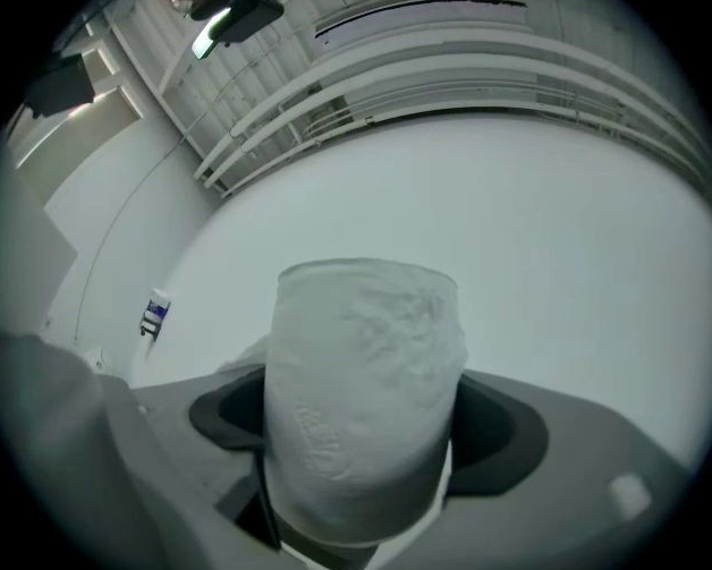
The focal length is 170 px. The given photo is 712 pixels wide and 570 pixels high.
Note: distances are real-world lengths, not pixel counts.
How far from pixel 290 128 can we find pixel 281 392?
1531 millimetres

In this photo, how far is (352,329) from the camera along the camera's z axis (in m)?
0.06

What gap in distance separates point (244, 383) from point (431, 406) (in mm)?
74

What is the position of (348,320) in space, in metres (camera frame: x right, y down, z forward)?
(-0.003, 0.013, 0.062)

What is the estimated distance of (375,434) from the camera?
0.171 feet

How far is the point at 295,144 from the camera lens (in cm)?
107.8

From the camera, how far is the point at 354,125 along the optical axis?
81.2 cm

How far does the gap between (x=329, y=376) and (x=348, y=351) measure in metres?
0.01

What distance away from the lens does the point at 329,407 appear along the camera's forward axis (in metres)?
0.06

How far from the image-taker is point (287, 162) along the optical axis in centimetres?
116.9

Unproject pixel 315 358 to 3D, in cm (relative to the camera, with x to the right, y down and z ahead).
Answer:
(-1.5, 2.7, 6.0)

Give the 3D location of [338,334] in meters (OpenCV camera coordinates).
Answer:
(-0.006, 0.018, 0.061)

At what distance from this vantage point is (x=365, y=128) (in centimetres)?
85.8

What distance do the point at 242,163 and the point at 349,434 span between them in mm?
2241

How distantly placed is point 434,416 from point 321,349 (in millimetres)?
56

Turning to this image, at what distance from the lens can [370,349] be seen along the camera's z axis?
0.06 meters

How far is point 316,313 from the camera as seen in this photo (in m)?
0.07

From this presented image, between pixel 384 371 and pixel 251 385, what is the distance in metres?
0.05
